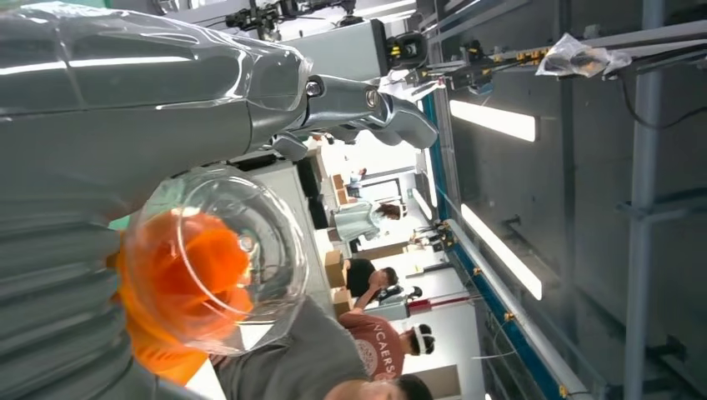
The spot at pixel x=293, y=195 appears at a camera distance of 260.0 cm.
